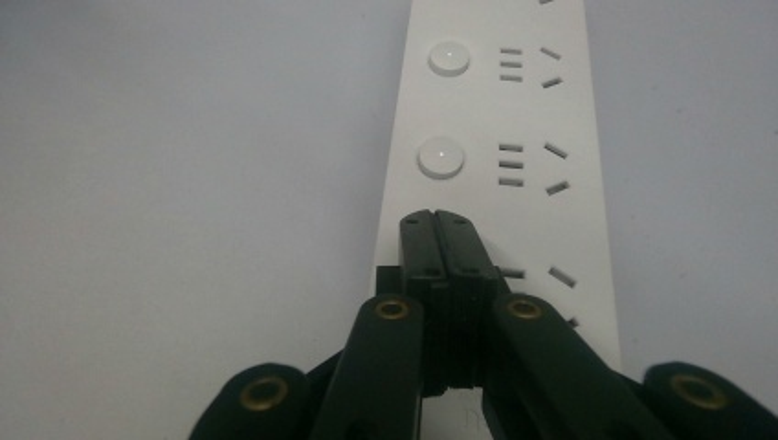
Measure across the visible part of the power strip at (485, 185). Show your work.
Physical span: about 7.0 cm
Opposite edges: (386, 185), (600, 185)
Apparent span = 600 - 386 = 214 px
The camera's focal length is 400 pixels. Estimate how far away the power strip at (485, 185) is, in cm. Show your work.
Distance from the camera = focal length * physical span / apparent span = 400 * 7.0 / 214 = 13.1 cm
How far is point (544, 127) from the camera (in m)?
0.140
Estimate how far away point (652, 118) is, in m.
0.177
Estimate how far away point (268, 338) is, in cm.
13.9
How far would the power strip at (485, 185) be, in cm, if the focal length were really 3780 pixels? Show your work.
Distance from the camera = focal length * physical span / apparent span = 3780 * 7.0 / 214 = 123.6 cm
